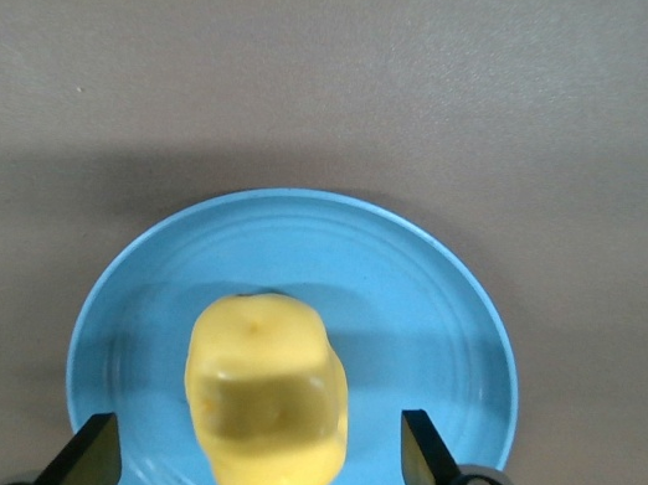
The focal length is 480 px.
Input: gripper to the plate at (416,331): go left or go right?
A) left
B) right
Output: B
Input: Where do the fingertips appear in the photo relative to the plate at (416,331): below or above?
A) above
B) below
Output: B
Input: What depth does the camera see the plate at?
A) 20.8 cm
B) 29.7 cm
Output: A
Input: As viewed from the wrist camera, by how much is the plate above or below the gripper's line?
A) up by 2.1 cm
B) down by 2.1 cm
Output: A
